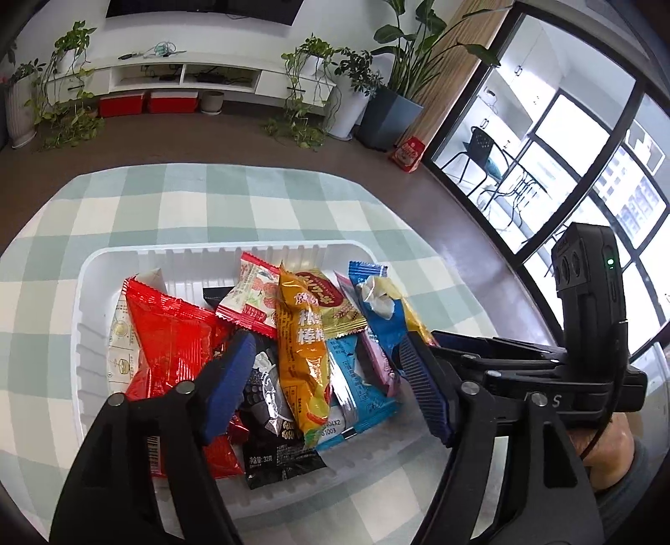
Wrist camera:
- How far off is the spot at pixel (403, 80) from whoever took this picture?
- 161.9 cm
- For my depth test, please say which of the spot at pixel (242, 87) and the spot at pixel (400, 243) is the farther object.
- the spot at pixel (242, 87)
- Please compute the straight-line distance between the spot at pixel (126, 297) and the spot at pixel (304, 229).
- 21.3 cm
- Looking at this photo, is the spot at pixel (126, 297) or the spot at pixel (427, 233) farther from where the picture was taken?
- the spot at pixel (427, 233)
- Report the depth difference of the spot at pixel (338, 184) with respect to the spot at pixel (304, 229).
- 9.9 cm
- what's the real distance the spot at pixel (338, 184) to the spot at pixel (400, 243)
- 13.6 cm
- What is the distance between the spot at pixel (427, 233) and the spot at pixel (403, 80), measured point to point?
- 131.1 cm
